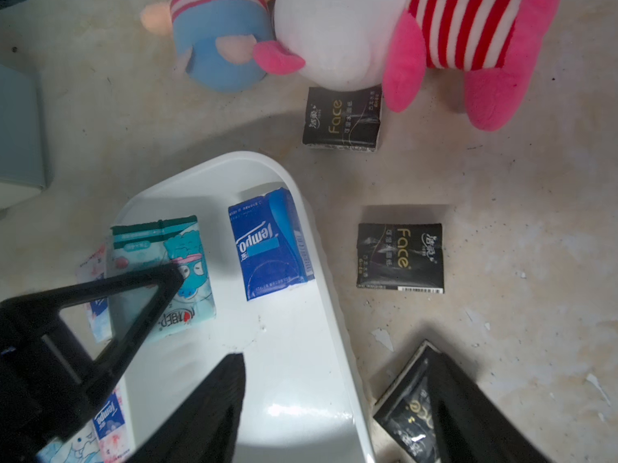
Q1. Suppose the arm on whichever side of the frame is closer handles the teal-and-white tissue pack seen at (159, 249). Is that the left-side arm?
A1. yes

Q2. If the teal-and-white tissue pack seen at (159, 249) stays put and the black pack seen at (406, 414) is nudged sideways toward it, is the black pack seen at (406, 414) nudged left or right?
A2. left

